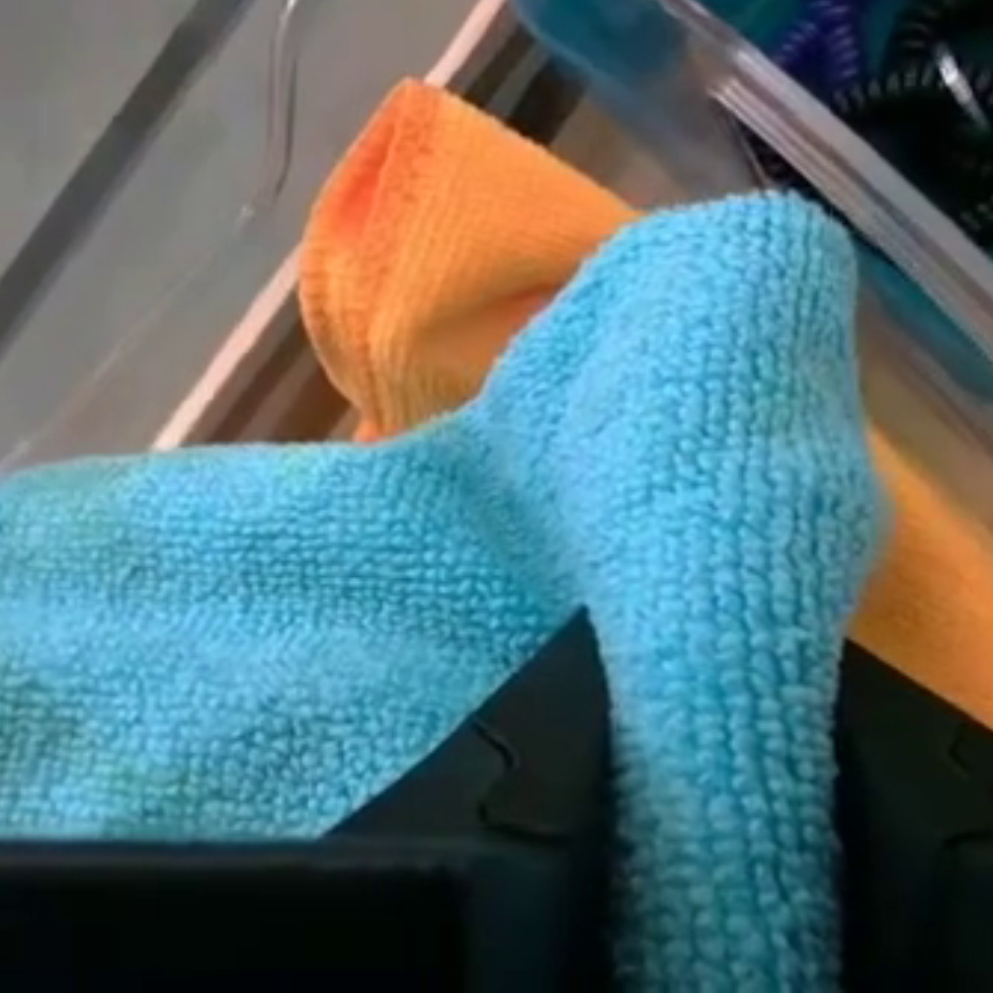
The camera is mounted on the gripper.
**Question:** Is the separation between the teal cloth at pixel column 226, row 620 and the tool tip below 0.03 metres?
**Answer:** no

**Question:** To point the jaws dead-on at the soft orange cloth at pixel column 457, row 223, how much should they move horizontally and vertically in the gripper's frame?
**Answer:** Shift 0.030 metres left and 0.042 metres up.

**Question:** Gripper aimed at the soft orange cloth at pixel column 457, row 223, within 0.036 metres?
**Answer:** no

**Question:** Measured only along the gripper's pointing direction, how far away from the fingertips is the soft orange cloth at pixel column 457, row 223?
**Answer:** 0.039 metres or so.

